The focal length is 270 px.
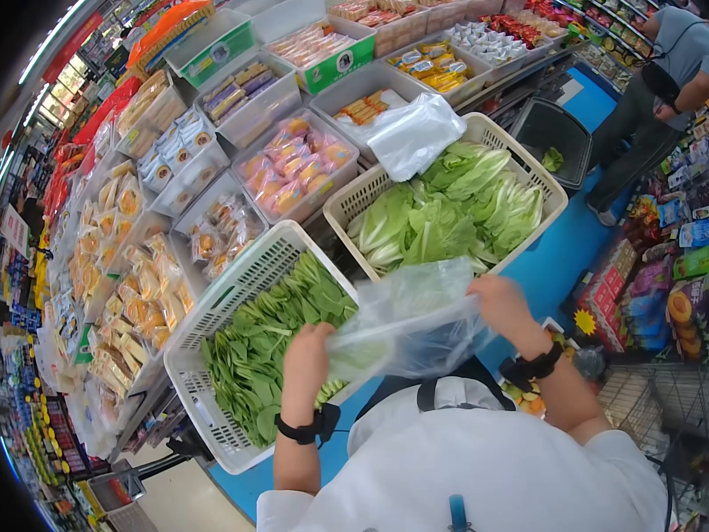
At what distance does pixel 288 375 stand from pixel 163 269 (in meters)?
0.564

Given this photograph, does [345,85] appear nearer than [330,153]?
No

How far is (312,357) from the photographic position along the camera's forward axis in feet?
1.288

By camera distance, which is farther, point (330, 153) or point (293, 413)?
point (330, 153)

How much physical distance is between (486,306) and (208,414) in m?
0.790

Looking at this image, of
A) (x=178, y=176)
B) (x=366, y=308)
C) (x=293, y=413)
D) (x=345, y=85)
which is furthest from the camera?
(x=345, y=85)

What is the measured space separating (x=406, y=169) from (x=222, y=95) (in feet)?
2.141

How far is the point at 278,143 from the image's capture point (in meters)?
0.740

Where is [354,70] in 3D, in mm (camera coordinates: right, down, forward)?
(-18, -651, 741)

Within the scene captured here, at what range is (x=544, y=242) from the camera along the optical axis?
4.370 feet

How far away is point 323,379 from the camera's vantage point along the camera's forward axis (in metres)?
0.397

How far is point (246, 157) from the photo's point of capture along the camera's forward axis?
76.2 cm

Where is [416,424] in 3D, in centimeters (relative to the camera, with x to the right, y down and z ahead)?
(7.4, 20.0, 29.4)

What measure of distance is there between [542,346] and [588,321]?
3.449 ft

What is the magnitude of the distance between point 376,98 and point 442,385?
0.907m

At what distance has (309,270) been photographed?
0.781 m

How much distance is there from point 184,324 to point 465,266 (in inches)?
29.37

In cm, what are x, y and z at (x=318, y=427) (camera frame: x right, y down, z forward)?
(-6.4, 25.9, 38.3)

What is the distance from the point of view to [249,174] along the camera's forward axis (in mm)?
748

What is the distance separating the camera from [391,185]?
2.675 ft

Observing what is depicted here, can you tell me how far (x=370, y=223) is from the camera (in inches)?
30.96

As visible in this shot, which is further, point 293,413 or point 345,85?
point 345,85

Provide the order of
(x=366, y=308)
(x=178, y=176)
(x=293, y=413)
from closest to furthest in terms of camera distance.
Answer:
1. (x=293, y=413)
2. (x=366, y=308)
3. (x=178, y=176)
